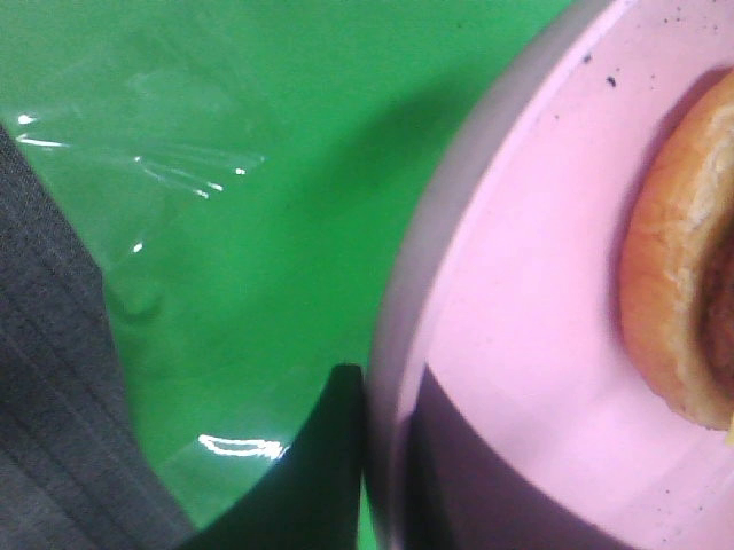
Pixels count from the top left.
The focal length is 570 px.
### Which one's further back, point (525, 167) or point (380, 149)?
The farther one is point (380, 149).

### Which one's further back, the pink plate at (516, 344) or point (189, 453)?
The farther one is point (189, 453).

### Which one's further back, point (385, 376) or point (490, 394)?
The farther one is point (490, 394).

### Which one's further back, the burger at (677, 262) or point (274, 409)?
The farther one is point (274, 409).

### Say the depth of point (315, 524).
Around 65 mm.

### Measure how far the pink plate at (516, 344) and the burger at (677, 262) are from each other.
Close to 42 mm.

